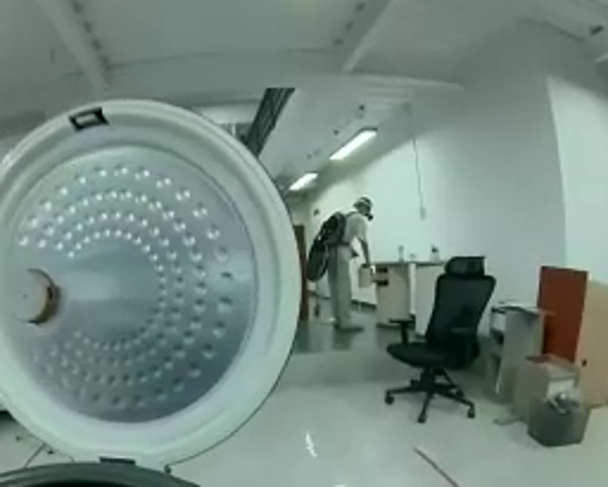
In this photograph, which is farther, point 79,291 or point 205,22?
point 205,22

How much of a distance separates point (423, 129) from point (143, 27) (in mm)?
3005

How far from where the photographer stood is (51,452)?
1.562m

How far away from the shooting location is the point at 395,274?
14.077 ft

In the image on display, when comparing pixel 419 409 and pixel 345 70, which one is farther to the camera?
pixel 345 70

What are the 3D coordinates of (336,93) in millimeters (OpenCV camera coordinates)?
(403, -1627, 4180)

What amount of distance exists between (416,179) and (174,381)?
449.6cm

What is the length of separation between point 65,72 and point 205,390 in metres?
3.310

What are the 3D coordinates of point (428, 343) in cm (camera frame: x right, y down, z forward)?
(97.9, 71.2, 282.5)

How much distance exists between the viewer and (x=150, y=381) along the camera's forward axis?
8.87 inches

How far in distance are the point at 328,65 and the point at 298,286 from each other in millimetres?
3387

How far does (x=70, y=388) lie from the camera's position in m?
0.216

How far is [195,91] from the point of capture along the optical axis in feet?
9.623

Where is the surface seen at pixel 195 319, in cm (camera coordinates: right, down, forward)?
(-7.2, 5.1, 23.6)

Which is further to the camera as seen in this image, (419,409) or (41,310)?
(419,409)

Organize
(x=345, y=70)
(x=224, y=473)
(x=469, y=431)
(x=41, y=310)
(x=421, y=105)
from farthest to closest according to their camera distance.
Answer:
1. (x=421, y=105)
2. (x=345, y=70)
3. (x=469, y=431)
4. (x=224, y=473)
5. (x=41, y=310)

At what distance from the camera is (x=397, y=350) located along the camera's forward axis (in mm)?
2679

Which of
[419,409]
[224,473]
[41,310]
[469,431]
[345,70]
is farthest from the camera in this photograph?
[345,70]

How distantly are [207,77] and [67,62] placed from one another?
3.722 feet

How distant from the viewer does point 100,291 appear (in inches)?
9.01

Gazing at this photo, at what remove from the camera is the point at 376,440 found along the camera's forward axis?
2.096 meters

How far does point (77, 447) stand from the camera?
7.75 inches

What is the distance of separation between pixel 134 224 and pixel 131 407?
0.446 feet
